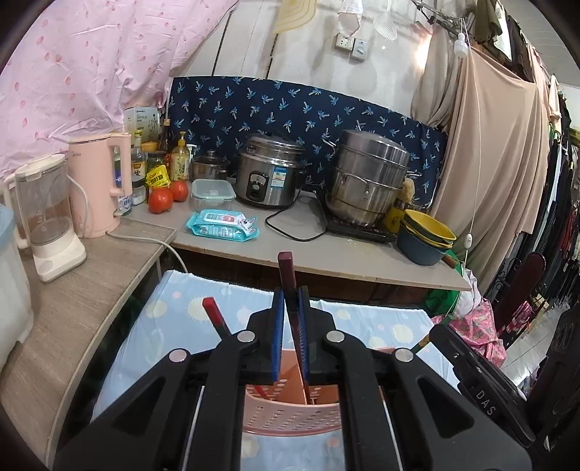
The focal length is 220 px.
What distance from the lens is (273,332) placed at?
84 millimetres

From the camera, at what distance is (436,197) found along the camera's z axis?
97.0cm

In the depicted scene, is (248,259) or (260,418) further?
(248,259)

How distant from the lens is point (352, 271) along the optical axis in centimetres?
59.6

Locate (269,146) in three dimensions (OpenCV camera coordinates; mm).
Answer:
(-74, -309, 730)

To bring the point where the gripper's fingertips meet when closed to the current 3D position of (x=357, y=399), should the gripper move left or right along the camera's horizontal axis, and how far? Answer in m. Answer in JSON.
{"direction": "right", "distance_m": 0.018}

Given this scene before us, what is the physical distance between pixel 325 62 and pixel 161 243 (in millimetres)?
1102

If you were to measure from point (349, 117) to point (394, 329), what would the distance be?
0.900m

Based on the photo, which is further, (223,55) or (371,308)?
(223,55)

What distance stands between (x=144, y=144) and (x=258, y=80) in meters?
0.581

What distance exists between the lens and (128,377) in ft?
0.701

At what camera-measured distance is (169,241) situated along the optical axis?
49.3 centimetres

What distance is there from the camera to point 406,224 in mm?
744

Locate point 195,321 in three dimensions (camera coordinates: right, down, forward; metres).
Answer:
(-0.171, 0.155, 0.353)

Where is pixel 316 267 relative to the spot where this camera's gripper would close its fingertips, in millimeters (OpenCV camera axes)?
(69, 51, 448)

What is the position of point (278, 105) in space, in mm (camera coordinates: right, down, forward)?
(-56, -589, 891)

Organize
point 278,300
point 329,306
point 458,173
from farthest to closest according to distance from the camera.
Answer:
point 458,173
point 329,306
point 278,300

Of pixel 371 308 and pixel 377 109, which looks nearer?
pixel 371 308

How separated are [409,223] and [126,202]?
966 millimetres

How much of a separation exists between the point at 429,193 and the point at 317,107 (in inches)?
27.45

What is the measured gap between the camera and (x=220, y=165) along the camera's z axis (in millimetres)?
899

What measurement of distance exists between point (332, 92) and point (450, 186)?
0.756 metres

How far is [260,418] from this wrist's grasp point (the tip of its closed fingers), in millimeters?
174

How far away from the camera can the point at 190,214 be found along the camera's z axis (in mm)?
669

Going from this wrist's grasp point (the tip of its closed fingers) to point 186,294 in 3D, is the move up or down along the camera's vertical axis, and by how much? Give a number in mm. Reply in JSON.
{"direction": "down", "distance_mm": 85}

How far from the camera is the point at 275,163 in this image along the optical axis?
0.747 m

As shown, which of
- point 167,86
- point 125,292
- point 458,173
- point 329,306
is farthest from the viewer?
point 458,173
